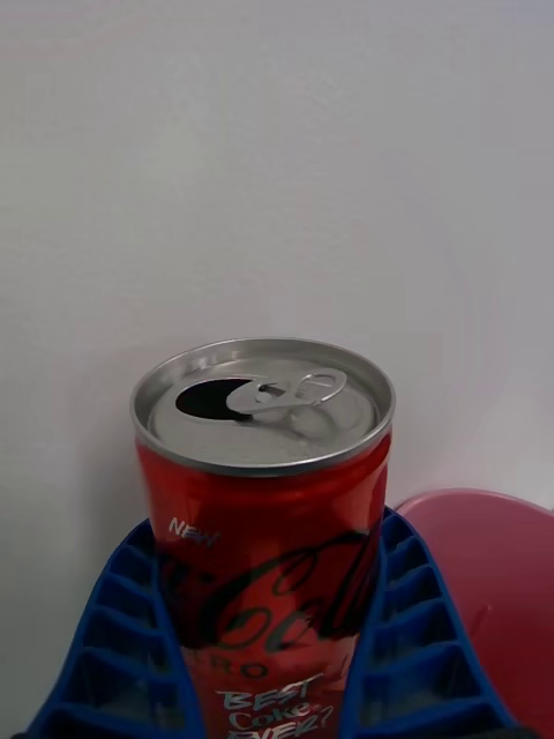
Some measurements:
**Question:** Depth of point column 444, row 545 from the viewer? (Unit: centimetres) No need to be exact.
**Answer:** Roughly 32 cm.

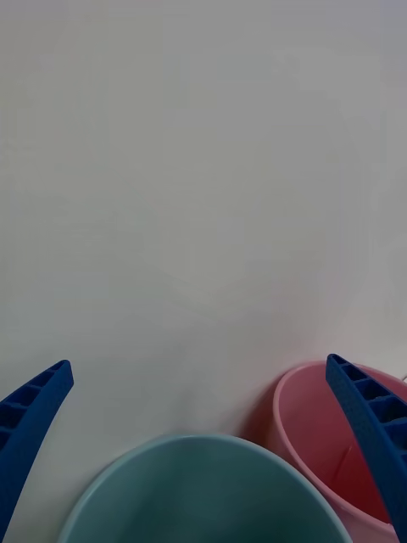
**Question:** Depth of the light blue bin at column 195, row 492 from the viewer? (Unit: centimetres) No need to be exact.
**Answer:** Roughly 25 cm.

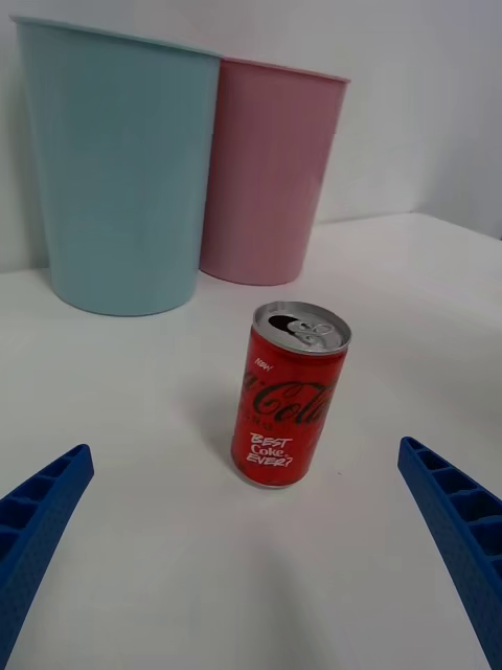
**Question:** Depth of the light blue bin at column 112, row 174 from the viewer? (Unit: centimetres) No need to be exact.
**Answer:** Roughly 32 cm.

